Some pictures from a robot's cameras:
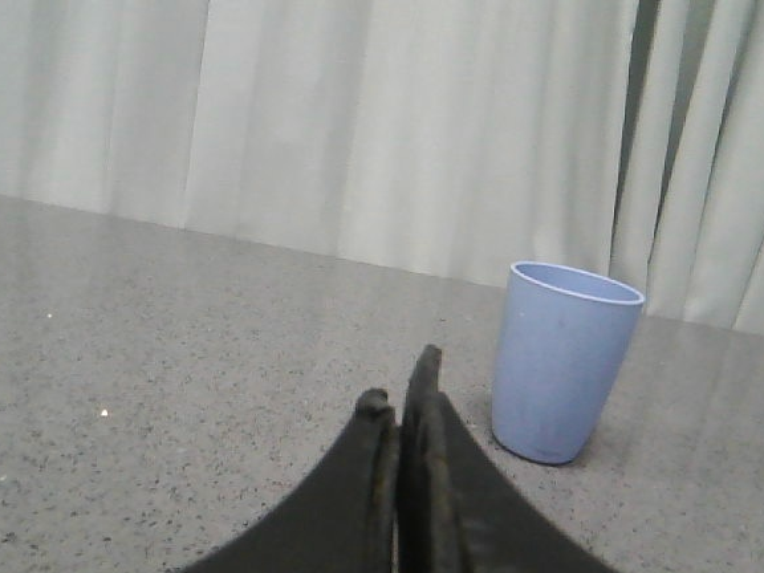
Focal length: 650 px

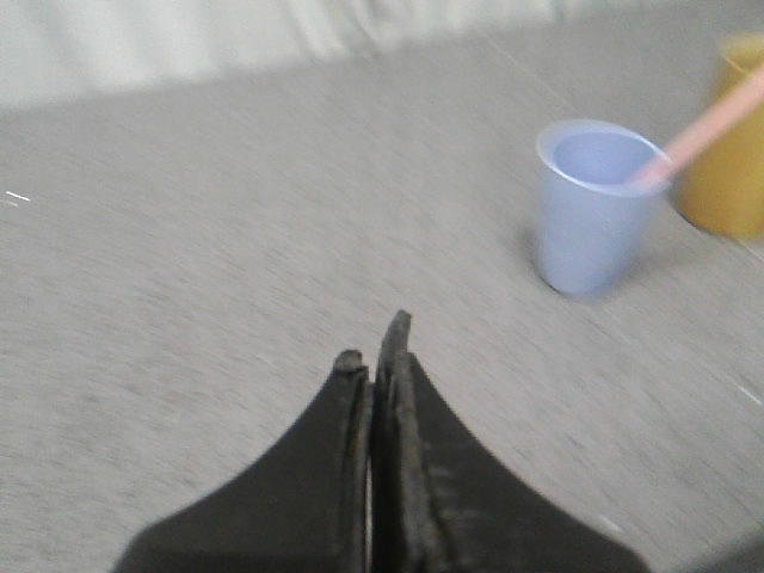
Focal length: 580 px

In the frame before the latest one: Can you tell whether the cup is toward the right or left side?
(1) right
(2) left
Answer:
(1)
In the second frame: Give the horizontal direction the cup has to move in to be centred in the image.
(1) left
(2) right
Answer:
(1)
